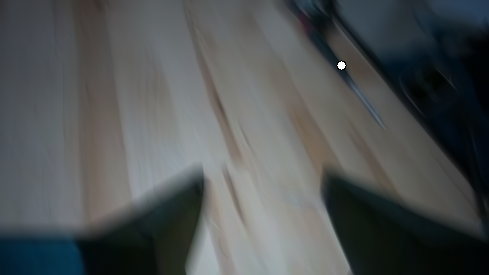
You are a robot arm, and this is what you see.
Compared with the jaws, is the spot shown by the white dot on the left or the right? The spot shown by the white dot is positioned to the gripper's right.
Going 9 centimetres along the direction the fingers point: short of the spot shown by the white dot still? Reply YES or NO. YES
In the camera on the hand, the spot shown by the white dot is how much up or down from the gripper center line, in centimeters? In the gripper frame, the vertical correction needed to align with the spot shown by the white dot is 3.8 centimetres up.
